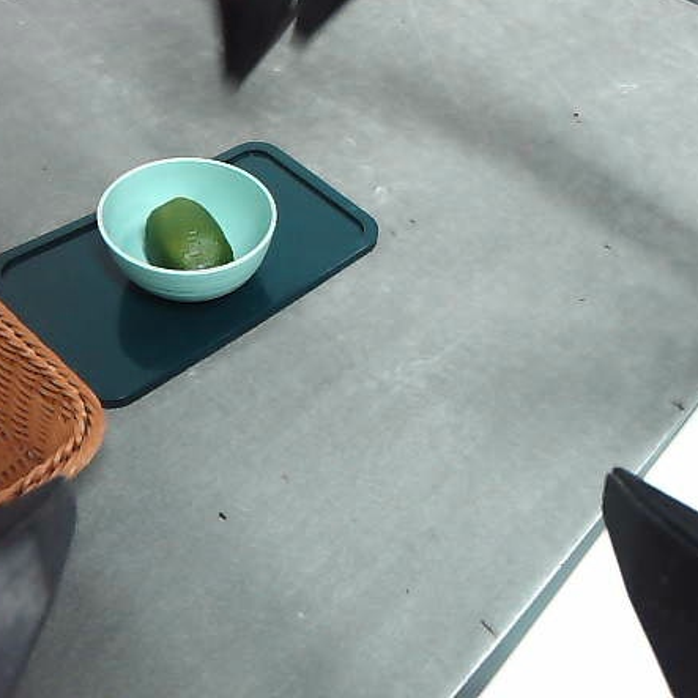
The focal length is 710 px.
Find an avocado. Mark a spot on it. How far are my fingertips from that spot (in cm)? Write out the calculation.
Where the fingertips would meet: pixel (348, 492), depth ≈ 12.3 cm
Avocado: pixel (188, 237), depth ≈ 50.1 cm
Forward = object depth - fingertip depth = 50.1 - 12.3 = 37.8 cm
Right of the fingertips ≈ -10.9 cm
Down from the fingertips ≈ -8.8 cm
Straight-line distance = sqrt(forward^2 + right^2 + down^2) = sqrt(37.8^2 + (-10.9)^2 + (-8.8)^2) = 40.3 cm
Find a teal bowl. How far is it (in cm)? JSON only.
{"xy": [128, 237], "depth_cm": 51.8}
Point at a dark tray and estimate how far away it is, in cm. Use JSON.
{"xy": [314, 233], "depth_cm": 57.5}
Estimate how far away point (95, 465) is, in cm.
42.6
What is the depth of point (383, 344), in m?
0.509
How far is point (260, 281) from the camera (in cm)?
53.6
